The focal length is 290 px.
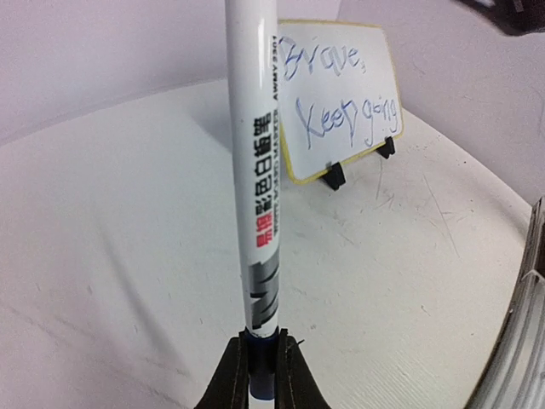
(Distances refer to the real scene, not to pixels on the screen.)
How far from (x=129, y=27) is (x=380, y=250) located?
0.578 m

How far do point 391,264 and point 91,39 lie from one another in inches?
24.30

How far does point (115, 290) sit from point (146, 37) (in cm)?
49.0

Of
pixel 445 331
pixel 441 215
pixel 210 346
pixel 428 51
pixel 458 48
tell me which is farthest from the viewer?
pixel 428 51

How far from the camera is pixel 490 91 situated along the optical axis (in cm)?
50.0

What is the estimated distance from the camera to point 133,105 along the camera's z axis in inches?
19.55

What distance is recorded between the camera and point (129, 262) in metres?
0.274

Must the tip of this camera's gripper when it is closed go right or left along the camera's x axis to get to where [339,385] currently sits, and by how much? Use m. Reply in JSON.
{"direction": "right", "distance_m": 0.065}

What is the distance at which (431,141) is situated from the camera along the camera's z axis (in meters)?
0.570

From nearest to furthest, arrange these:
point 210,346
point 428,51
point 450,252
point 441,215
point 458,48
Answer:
point 210,346, point 450,252, point 441,215, point 458,48, point 428,51

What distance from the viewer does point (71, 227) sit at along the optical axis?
0.289 metres

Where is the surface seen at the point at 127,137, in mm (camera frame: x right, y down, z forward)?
(-220, -98, 421)

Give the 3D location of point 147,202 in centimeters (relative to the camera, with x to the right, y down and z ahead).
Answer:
(-14.3, 0.4, 33.4)

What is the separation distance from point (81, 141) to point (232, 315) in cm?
36.6

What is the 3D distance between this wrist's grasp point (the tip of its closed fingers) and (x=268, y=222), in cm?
5.3

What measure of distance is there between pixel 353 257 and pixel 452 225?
0.665 feet

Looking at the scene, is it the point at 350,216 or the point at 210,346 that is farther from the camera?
the point at 350,216

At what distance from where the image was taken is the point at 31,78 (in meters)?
0.386

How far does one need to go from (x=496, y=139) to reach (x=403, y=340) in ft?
1.871

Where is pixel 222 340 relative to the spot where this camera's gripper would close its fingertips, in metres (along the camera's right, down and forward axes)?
(-0.038, 0.073, 0.141)

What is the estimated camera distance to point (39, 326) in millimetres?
201

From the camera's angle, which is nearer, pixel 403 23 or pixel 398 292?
pixel 398 292

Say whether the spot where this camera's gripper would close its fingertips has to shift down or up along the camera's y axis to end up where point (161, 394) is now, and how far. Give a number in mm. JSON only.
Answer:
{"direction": "down", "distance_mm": 108}

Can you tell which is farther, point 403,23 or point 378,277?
point 403,23

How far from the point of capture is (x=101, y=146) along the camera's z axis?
0.397m

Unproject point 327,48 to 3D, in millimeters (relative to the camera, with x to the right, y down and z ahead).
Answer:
(86, -207, 359)

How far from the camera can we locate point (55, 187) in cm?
32.6
